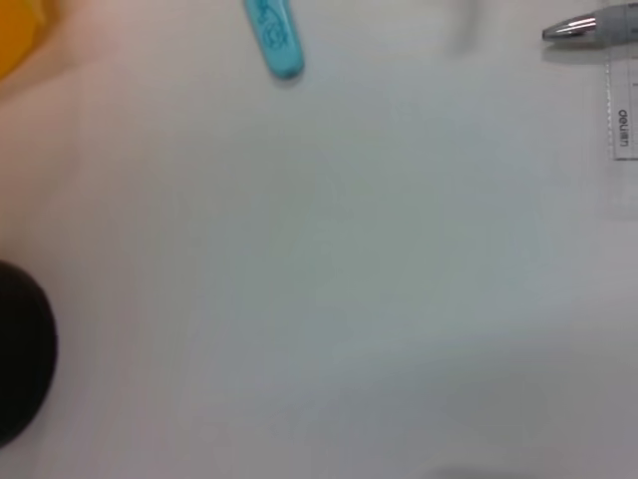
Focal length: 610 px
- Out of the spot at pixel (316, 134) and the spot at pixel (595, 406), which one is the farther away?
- The spot at pixel (316, 134) is more distant.
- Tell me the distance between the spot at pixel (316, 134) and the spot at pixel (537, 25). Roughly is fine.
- That's roughly 4 inches.
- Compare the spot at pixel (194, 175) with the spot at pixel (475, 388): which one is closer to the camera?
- The closer one is the spot at pixel (475, 388).
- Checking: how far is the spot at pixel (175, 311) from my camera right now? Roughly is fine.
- About 9 inches from the camera.
